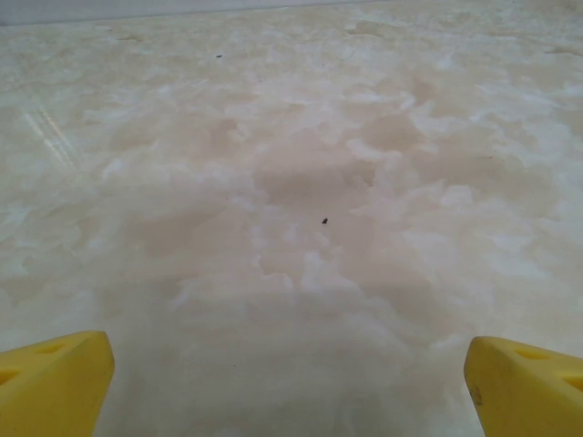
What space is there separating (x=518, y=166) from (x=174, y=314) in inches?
8.17

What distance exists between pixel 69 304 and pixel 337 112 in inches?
7.71

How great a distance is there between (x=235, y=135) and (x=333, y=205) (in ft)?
0.284

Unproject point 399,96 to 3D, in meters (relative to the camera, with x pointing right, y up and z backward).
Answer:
(0.082, 0.090, -0.255)

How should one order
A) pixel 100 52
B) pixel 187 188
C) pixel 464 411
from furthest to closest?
pixel 100 52, pixel 187 188, pixel 464 411

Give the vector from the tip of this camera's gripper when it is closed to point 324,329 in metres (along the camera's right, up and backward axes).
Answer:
(0.016, -0.012, -0.062)

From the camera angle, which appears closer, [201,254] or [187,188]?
[201,254]

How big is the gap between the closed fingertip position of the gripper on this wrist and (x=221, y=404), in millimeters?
64

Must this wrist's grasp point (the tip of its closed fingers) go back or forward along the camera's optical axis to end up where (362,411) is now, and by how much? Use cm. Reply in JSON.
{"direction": "forward", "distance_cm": 4.1}

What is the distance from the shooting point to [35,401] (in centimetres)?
6.8

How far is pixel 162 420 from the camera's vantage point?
13.7 centimetres

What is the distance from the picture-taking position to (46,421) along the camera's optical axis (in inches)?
2.80

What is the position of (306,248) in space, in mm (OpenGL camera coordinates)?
(11, -13, -181)

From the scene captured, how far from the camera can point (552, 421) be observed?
6.5 centimetres

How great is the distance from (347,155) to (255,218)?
72mm

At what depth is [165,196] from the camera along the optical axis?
20.7 centimetres

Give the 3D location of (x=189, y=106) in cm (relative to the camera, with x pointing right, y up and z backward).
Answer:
(-6.9, 8.3, -26.0)

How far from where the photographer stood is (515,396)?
75 mm

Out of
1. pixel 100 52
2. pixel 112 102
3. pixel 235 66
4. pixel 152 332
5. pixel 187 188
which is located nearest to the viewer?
pixel 152 332

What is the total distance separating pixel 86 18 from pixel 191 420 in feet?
1.313

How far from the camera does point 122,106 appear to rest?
0.265 metres

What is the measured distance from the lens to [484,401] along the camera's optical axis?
8.7cm

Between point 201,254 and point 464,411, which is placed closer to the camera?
point 464,411

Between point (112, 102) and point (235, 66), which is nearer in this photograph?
point (112, 102)

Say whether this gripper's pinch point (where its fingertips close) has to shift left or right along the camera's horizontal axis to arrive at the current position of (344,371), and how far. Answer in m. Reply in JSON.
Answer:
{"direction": "right", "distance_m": 0.023}

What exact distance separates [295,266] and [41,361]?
4.57 inches

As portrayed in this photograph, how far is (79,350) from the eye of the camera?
0.268 feet
